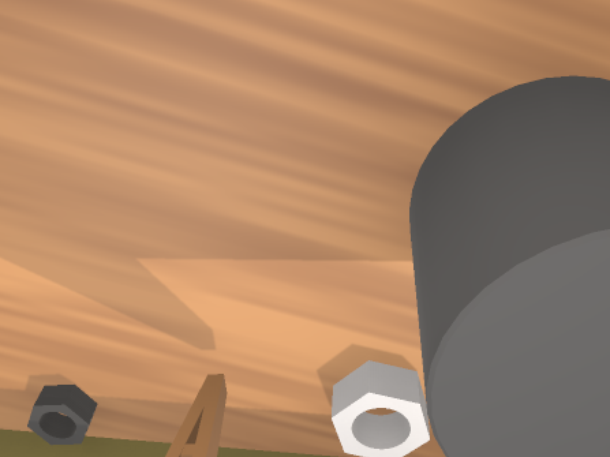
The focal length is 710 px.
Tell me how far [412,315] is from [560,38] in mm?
62

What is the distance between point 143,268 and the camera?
14.7 centimetres

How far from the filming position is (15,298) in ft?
0.503

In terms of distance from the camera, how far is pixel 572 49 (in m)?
0.117

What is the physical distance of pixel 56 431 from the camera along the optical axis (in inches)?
6.57

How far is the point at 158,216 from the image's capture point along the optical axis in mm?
140

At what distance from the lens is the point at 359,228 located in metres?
0.138

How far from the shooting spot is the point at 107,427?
172mm

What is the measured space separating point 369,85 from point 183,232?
1.85 inches

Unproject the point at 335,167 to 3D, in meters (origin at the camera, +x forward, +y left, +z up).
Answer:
(0.131, -0.006, 0.011)

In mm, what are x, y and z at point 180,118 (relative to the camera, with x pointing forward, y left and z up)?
(129, 22, 20)

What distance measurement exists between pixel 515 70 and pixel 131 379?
0.106 m

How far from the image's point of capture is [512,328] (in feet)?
0.284
